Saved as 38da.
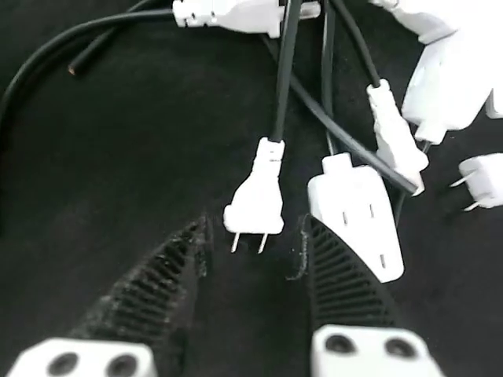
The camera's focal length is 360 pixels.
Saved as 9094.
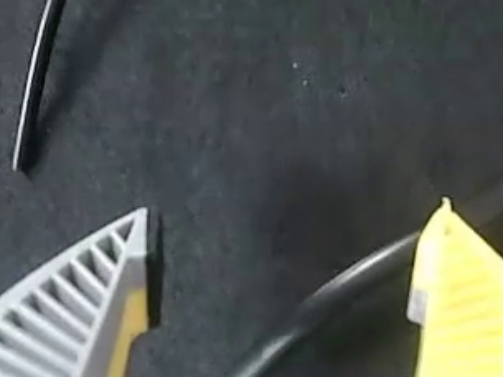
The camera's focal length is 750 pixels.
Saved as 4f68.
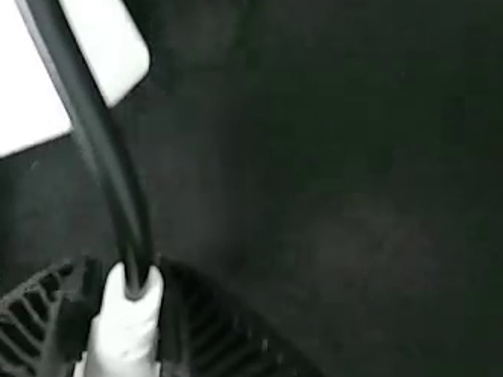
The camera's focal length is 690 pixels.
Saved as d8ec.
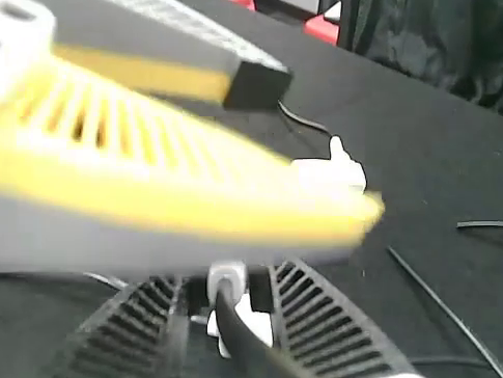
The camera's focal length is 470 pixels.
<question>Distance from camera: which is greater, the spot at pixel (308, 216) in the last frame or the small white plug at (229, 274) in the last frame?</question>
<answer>the small white plug at (229, 274) in the last frame</answer>
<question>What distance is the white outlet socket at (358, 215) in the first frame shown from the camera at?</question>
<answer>146 millimetres</answer>
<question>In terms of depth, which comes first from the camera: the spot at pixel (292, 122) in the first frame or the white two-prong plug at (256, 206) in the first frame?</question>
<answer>the white two-prong plug at (256, 206) in the first frame</answer>
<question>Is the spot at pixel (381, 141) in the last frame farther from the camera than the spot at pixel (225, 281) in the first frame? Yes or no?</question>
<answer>yes</answer>
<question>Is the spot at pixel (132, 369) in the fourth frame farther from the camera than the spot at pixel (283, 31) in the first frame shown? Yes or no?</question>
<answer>no</answer>
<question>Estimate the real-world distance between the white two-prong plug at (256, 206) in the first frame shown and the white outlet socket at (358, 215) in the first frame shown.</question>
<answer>43 millimetres</answer>
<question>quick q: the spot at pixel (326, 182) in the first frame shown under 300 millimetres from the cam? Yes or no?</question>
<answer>yes</answer>
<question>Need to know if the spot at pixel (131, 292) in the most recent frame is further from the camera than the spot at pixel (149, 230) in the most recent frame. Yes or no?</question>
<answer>yes</answer>
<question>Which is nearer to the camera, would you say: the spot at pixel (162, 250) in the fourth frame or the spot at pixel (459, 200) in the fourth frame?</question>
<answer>the spot at pixel (162, 250) in the fourth frame</answer>
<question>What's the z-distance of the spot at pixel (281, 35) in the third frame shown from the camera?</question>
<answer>130 millimetres</answer>
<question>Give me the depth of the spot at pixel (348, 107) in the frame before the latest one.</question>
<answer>139 millimetres</answer>
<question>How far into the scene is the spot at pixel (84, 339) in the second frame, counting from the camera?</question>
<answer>98 millimetres</answer>
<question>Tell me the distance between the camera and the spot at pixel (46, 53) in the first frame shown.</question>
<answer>136 millimetres</answer>
